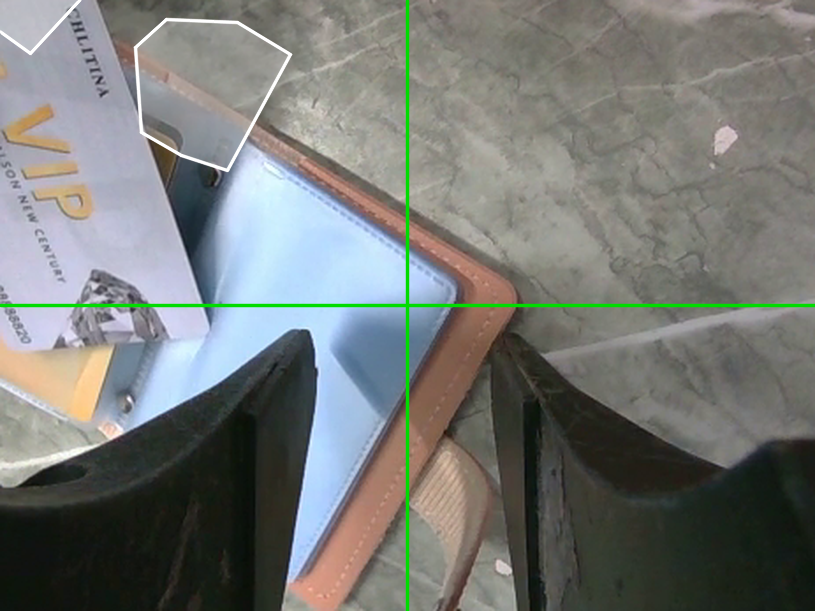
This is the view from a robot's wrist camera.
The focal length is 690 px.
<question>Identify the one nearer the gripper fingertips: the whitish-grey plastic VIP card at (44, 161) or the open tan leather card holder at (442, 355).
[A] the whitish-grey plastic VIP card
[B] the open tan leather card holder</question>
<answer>[B] the open tan leather card holder</answer>
